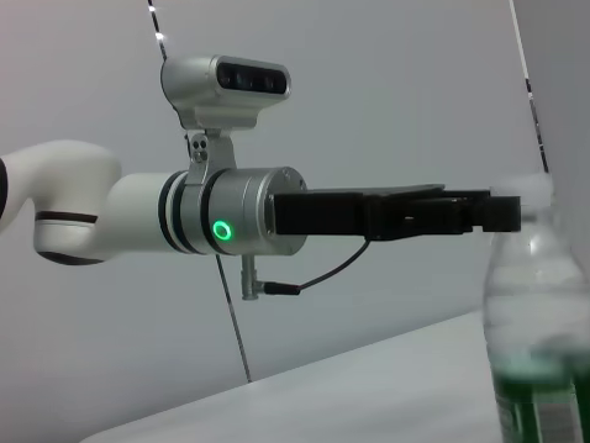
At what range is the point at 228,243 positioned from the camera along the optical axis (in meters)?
0.48

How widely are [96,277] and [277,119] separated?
0.843 feet

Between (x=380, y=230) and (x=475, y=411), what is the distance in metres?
0.24

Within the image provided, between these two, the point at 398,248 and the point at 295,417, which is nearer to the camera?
the point at 295,417

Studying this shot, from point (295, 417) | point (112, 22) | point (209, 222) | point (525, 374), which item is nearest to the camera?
point (525, 374)

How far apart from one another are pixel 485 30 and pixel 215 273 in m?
0.42

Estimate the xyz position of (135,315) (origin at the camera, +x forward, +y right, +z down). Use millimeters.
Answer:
(810, -171, 101)

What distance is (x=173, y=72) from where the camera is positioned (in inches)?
18.32

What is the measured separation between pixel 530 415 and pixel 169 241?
0.828 ft

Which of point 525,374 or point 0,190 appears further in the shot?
point 0,190

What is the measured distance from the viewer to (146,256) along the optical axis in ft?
2.66

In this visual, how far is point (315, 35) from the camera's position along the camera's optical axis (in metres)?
0.83

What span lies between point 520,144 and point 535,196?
0.53 meters

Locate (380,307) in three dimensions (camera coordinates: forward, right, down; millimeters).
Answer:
(870, 100, 101)

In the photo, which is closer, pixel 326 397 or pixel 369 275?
pixel 326 397

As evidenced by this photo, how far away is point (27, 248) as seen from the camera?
0.78 meters

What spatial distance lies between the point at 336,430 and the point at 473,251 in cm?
35.1

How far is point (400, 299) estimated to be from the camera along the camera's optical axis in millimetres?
874

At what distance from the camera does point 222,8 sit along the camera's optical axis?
807 mm

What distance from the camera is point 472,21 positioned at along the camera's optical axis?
863 millimetres

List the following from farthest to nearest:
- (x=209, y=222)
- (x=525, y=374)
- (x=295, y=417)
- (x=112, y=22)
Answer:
1. (x=112, y=22)
2. (x=295, y=417)
3. (x=209, y=222)
4. (x=525, y=374)

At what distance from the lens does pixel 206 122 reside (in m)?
0.48

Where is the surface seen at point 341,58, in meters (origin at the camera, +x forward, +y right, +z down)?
(0.836, 0.052, -0.182)
